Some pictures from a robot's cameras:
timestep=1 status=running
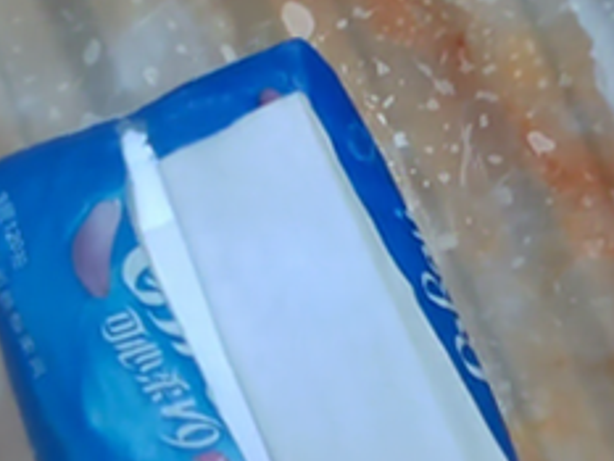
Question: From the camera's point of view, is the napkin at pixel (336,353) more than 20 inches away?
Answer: nope

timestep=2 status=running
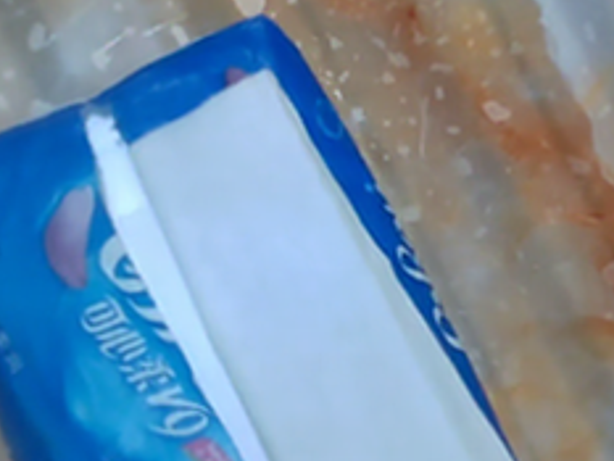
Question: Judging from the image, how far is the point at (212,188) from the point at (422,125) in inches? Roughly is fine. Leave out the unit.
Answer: 3

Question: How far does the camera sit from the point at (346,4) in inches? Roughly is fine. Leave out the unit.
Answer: 13

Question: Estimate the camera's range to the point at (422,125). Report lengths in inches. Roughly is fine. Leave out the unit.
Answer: 12

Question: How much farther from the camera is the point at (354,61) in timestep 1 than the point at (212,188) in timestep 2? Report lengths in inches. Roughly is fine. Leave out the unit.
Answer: 3

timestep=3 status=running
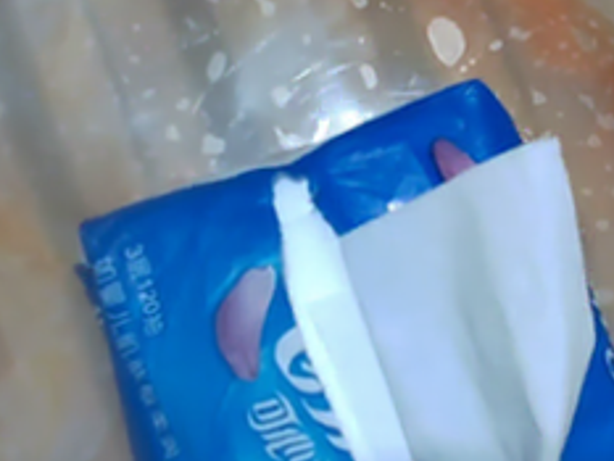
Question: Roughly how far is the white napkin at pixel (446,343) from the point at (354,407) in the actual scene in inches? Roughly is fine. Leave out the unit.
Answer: 1

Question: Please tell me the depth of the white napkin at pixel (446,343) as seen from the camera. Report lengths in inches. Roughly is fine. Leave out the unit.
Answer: 8

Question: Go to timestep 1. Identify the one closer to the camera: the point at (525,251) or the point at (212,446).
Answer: point at (212,446)

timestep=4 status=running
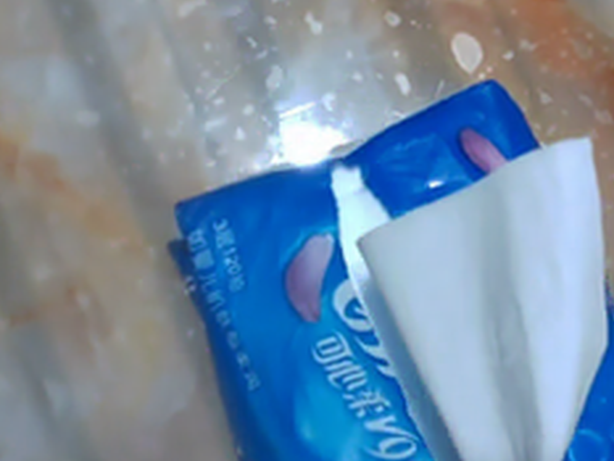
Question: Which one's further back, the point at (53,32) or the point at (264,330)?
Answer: point at (53,32)

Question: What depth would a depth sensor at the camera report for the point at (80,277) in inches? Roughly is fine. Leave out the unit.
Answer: 13

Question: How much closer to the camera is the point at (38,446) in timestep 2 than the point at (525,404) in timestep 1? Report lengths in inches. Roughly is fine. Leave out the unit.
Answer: 2

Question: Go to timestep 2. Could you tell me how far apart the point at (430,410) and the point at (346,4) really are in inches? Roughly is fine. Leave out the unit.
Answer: 5

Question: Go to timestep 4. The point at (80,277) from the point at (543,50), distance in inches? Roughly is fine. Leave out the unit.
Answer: 6

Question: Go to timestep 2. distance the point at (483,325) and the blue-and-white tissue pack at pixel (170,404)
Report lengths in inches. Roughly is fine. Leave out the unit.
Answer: 4

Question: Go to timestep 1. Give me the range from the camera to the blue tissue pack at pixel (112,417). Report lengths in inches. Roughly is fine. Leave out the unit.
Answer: 10

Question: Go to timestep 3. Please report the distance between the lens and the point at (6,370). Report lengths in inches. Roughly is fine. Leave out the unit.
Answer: 11

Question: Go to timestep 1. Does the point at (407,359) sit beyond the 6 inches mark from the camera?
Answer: yep

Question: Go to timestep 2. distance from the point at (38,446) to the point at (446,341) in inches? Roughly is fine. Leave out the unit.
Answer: 4

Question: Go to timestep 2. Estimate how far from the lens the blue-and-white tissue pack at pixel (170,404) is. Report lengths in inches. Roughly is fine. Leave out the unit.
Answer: 10

